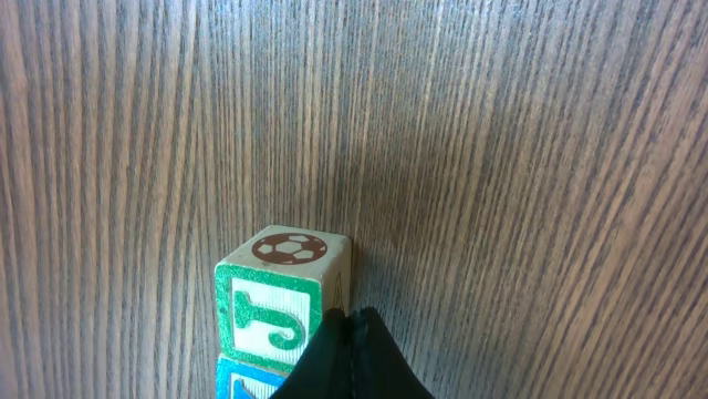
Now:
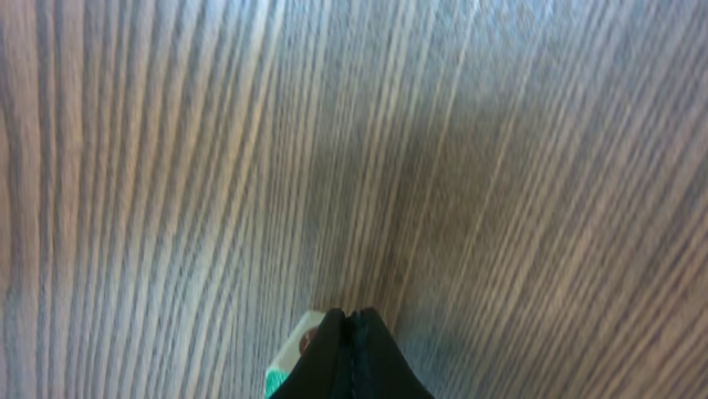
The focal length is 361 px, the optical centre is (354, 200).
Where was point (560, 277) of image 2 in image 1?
[521, 141]
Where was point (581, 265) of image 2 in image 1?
[541, 123]
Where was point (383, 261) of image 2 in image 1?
[337, 155]
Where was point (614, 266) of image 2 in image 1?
[575, 118]
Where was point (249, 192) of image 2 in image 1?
[195, 104]
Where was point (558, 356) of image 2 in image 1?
[531, 233]
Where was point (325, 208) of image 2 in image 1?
[272, 107]
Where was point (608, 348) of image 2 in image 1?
[583, 215]
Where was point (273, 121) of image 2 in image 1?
[210, 20]
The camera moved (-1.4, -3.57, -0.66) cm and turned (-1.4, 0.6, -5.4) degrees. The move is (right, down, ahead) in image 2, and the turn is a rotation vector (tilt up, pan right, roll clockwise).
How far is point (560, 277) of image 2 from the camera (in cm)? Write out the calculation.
Match in image 1: (521, 141)
Lens distortion: small
Corrected for the turn = (521, 141) rotated by (1.4, -0.6, 5.4) degrees = (522, 148)
Parallax in y = 148 - 277 = -129 px
Pixels from centre = 148 - 200 = -52 px
Depth = (focal length · move down - pixels from centre · move ahead) / parallax = (361 · (-3.57) - (-52) · (-0.66)) / (-129) = (-1288.77 - 34.32) / (-129) = -1323.09 / (-129) = 10.3 cm
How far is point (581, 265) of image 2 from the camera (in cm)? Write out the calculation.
Match in image 1: (541, 123)
Lens distortion: small
Corrected for the turn = (541, 123) rotated by (1.4, -0.6, 5.4) degrees = (544, 132)
Parallax in y = 132 - 265 = -133 px
Pixels from centre = 132 - 200 = -68 px
Depth = (focal length · move down - pixels from centre · move ahead) / parallax = (361 · (-3.57) - (-68) · (-0.66)) / (-133) = (-1288.77 - 44.88) / (-133) = -1333.65 / (-133) = 10.0 cm
